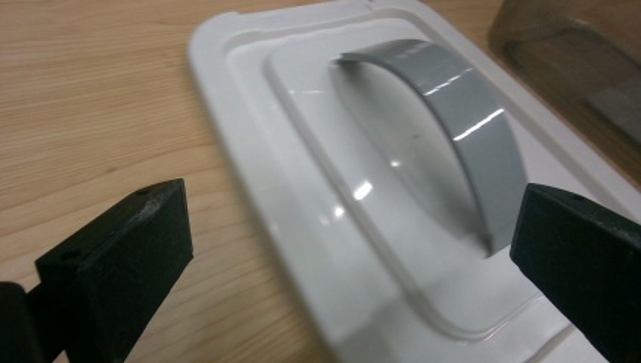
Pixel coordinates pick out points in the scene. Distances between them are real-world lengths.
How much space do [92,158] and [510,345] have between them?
184mm

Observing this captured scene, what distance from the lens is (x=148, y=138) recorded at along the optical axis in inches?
5.88

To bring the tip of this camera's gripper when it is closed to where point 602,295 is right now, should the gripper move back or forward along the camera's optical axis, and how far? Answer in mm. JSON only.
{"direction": "back", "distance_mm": 50}

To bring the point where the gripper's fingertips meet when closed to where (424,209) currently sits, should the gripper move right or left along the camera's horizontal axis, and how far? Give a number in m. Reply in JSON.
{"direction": "right", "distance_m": 0.038}

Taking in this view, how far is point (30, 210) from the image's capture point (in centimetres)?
12.4

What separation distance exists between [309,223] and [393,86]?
10.4 cm

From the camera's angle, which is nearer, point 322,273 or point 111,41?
point 322,273

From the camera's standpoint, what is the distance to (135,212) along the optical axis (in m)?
0.07

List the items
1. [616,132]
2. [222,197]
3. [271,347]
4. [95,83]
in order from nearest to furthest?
[271,347]
[222,197]
[95,83]
[616,132]

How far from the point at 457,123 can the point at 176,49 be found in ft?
0.51

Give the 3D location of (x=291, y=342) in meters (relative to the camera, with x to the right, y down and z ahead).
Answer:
(-0.010, 0.055, 0.113)

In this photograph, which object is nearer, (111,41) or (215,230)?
(215,230)

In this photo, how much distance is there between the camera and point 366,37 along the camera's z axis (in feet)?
0.70

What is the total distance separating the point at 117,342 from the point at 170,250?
2.1cm

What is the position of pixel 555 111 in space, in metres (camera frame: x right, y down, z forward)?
(0.147, -0.044, 0.203)

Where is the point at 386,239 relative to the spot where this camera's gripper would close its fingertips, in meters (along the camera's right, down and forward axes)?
(0.018, 0.017, 0.026)

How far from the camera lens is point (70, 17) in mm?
187

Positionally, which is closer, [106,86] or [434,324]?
[434,324]

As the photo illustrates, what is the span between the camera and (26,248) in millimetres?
116

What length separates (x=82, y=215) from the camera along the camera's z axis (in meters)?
0.13

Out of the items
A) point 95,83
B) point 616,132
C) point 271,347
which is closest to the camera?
point 271,347

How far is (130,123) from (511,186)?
0.17 metres

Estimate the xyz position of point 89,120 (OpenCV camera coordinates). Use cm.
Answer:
(-10.7, -2.8, 15.0)

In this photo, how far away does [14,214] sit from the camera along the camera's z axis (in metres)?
0.12

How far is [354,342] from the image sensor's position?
11.6cm

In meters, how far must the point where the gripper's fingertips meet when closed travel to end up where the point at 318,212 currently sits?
0.03

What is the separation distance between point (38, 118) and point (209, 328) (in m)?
0.12
